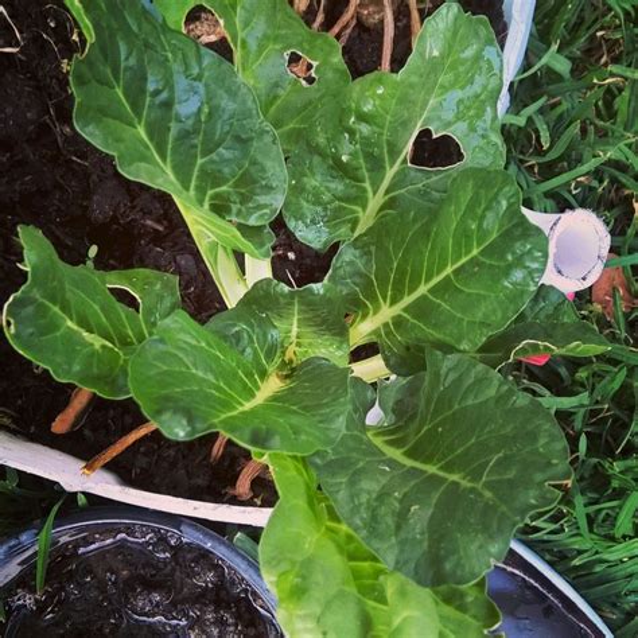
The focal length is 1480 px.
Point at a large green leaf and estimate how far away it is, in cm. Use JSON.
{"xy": [446, 471], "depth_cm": 75.5}
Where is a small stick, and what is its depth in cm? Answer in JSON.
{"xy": [117, 447], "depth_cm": 88.8}
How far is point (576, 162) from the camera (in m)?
1.128
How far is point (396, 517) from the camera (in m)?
0.735
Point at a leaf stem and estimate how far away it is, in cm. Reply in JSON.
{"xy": [217, 260], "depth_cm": 88.1}
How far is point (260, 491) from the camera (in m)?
0.967
